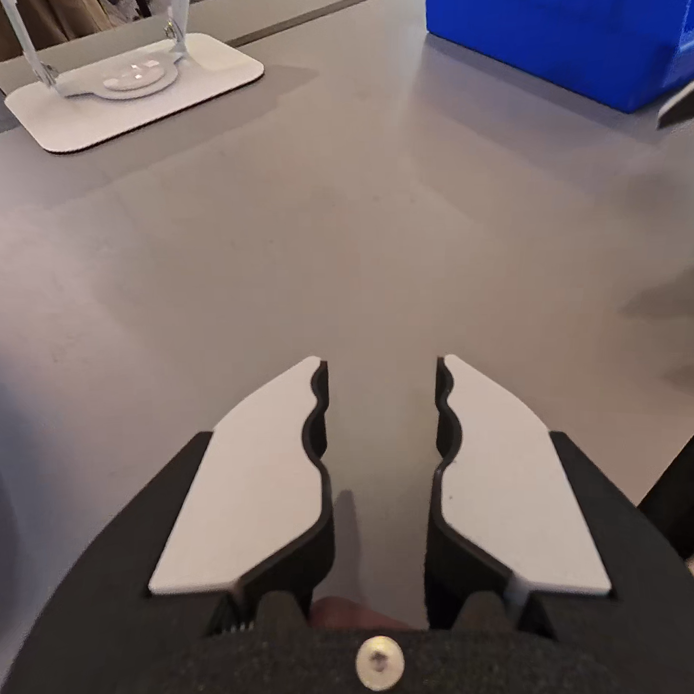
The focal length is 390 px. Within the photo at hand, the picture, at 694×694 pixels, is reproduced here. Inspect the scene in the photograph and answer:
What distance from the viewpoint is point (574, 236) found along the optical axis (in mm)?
257

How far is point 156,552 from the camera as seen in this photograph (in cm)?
6.6

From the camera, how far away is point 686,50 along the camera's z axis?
0.293m

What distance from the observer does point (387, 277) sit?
0.254m

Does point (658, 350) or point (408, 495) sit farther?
point (658, 350)

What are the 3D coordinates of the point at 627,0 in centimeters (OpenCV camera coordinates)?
(20.8, -25.0, 29.9)

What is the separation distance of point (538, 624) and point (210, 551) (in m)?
0.054

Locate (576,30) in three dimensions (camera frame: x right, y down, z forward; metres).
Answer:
(0.195, -0.260, 0.341)

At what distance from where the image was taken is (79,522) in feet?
0.599

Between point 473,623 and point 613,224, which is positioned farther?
point 613,224

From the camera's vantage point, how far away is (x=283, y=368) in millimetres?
221

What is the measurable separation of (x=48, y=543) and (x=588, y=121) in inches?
18.31

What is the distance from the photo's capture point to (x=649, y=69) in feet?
1.010

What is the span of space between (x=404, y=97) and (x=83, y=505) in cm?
41.2

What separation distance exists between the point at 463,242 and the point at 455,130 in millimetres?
144

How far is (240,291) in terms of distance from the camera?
26.2cm

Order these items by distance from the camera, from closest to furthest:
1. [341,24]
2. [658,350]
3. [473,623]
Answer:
[473,623] < [658,350] < [341,24]
